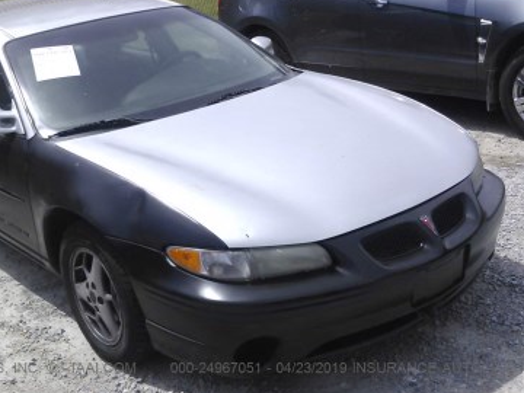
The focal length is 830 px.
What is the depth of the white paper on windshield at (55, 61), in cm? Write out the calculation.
Edge pixels: (33, 65), (77, 59)
Real size ≈ 23.9 cm
Apparent size = √((77 − 33)² + (65 − 59)²) = 44 px
Depth = focal length × real size ÷ apparent size = 830 × 23.9 ÷ 44 = 450.8 cm
